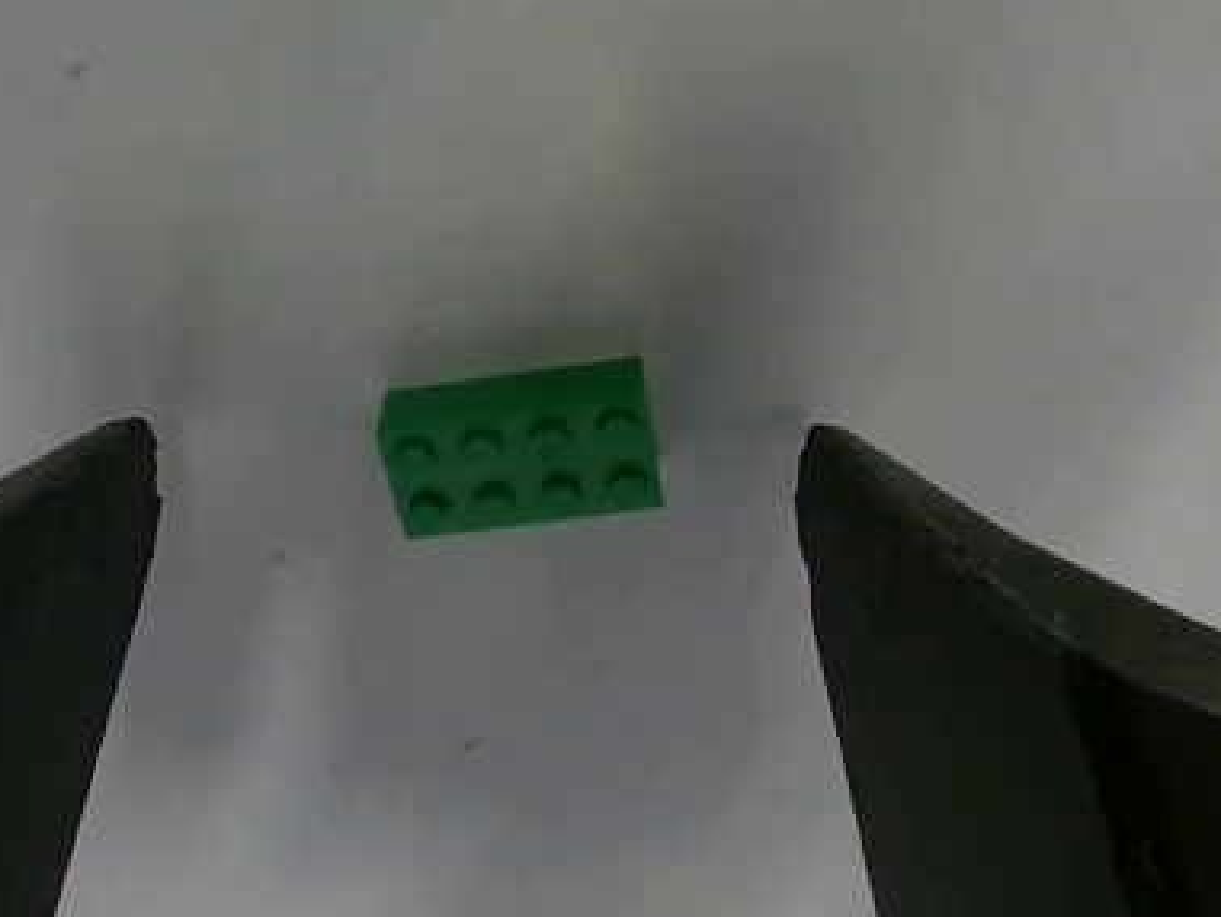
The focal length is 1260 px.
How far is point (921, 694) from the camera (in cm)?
10.0
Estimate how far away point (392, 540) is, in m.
0.17
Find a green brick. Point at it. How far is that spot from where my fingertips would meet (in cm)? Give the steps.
Where the fingertips would meet: at (470, 451), depth ≈ 14.9 cm
Green brick: at (530, 447), depth ≈ 14.5 cm
Ahead = object depth - fingertip depth = 14.5 - 14.9 = -0.4 cm
Right of the fingertips ≈ 0.7 cm
Down from the fingertips ≈ -0.1 cm
Total distance = √(ahead² + right² + down²) = √((-0.4)² + 0.7² + (-0.1)²) = 0.8 cm
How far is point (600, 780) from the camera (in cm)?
18.5
